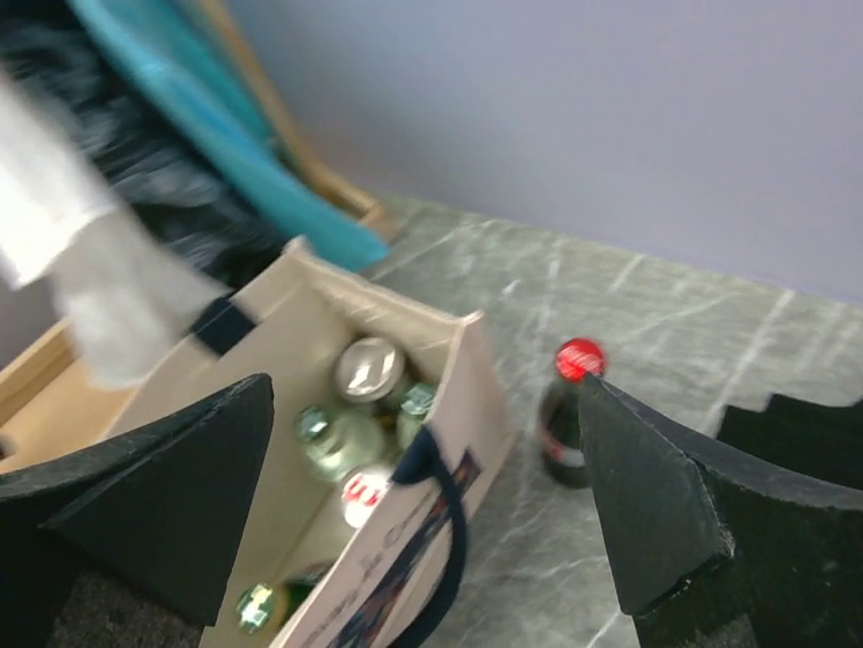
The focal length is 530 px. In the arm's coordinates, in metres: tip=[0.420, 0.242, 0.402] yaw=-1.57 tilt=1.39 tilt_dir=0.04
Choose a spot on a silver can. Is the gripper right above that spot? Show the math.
Silver can: at (372, 365)
Spot straight below the gripper: (531, 545)
Offset right in the image ~ -0.105 m
Offset up in the image ~ 0.119 m
Image right, in the arm's axes = (cos(yaw), sin(yaw)) = (cos(-1.57), sin(-1.57)) = (0.001, -1.000)
Image up, in the arm's axes = (-sin(yaw), cos(yaw)) = (1.000, 0.001)
Move = offset right * image right + offset up * image up = -0.105 * (0.001, -1.000) + 0.119 * (1.000, 0.001) = (0.119, 0.105) m
New position = tip + move = (0.420, 0.242) + (0.119, 0.105) = (0.539, 0.347) m
Length of the move = sqrt(0.119**2 + 0.105**2) = 0.159 m
Lined up (within 0.02 m)? 0.159 >= 0.02, so no
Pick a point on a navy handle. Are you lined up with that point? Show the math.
Navy handle: at (424, 462)
Spot straight below the gripper: (531, 545)
Offset right in the image ~ -0.034 m
Offset up in the image ~ 0.013 m
Image right, in the arm's axes = (cos(yaw), sin(yaw)) = (cos(-1.57), sin(-1.57)) = (0.001, -1.000)
Image up, in the arm's axes = (-sin(yaw), cos(yaw)) = (1.000, 0.001)
Move = offset right * image right + offset up * image up = -0.034 * (0.001, -1.000) + 0.013 * (1.000, 0.001) = (0.013, 0.034) m
New position = tip + move = (0.420, 0.242) + (0.013, 0.034) = (0.433, 0.276) m
Length of the move = sqrt(0.013**2 + 0.034**2) = 0.036 m
Lined up (within 0.02 m)? 0.036 >= 0.02, so no
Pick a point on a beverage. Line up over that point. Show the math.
Beverage: at (345, 439)
Spot straight below the gripper: (531, 545)
Offset right in the image ~ -0.128 m
Offset up in the image ~ 0.064 m
Image right, in the arm's axes = (cos(yaw), sin(yaw)) = (cos(-1.57), sin(-1.57)) = (0.001, -1.000)
Image up, in the arm's axes = (-sin(yaw), cos(yaw)) = (1.000, 0.001)
Move = offset right * image right + offset up * image up = -0.128 * (0.001, -1.000) + 0.064 * (1.000, 0.001) = (0.064, 0.128) m
New position = tip + move = (0.420, 0.242) + (0.064, 0.128) = (0.484, 0.370) m
Length of the move = sqrt(0.064**2 + 0.128**2) = 0.143 m
Lined up already (within 0.02 m)? 0.143 >= 0.02, so no
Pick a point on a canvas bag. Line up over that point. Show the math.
Canvas bag: at (286, 327)
Spot straight below the gripper: (531, 545)
Offset right in the image ~ -0.149 m
Offset up in the image ~ 0.124 m
Image right, in the arm's axes = (cos(yaw), sin(yaw)) = (cos(-1.57), sin(-1.57)) = (0.001, -1.000)
Image up, in the arm's axes = (-sin(yaw), cos(yaw)) = (1.000, 0.001)
Move = offset right * image right + offset up * image up = -0.149 * (0.001, -1.000) + 0.124 * (1.000, 0.001) = (0.124, 0.149) m
New position = tip + move = (0.420, 0.242) + (0.124, 0.149) = (0.544, 0.391) m
Length of the move = sqrt(0.124**2 + 0.149**2) = 0.194 m
Lined up already (within 0.02 m)? 0.194 >= 0.02, so no
